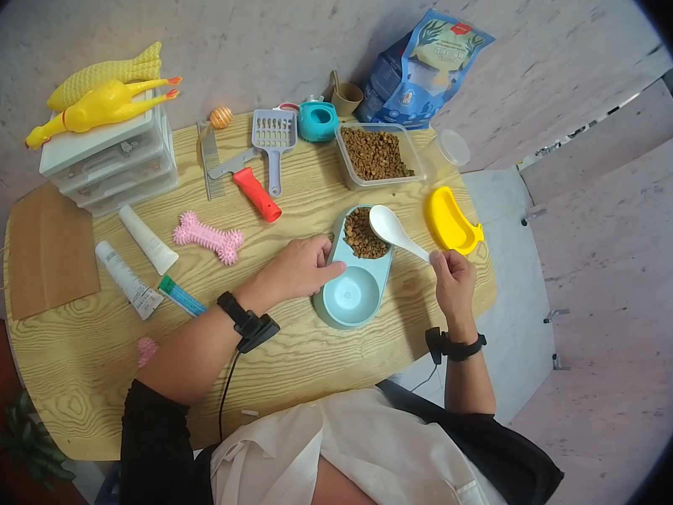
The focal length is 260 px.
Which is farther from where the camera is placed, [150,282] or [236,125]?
[236,125]

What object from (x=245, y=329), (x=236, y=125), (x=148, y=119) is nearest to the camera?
(x=148, y=119)

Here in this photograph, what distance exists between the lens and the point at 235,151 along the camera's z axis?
437 mm

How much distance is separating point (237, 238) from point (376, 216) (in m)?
0.22

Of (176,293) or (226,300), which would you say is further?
(176,293)

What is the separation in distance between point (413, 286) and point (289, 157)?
0.35 m

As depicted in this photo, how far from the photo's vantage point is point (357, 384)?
1.401 ft

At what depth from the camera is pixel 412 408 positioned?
1.436ft

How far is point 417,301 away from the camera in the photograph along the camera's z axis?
0.49 meters

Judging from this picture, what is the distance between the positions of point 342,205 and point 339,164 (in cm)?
8.9

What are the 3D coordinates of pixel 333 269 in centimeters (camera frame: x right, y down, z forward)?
(-0.5, 2.6, 39.1)

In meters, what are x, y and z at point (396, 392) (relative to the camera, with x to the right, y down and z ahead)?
(0.128, 0.293, 0.475)

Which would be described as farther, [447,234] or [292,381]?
[447,234]

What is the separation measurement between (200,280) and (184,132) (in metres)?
0.30

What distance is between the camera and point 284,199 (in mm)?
450

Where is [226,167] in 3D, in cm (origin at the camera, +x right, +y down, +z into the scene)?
(-20.0, -15.4, 42.3)

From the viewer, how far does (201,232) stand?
36.6 cm

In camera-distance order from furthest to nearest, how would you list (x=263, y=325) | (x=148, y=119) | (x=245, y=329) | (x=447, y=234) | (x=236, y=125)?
(x=447, y=234) > (x=236, y=125) > (x=263, y=325) > (x=245, y=329) > (x=148, y=119)

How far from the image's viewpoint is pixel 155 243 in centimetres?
34.4

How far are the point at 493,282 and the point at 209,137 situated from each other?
72.8 cm

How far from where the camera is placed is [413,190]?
1.785 ft

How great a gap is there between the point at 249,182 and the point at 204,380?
0.32 m

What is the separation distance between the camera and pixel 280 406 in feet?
1.25
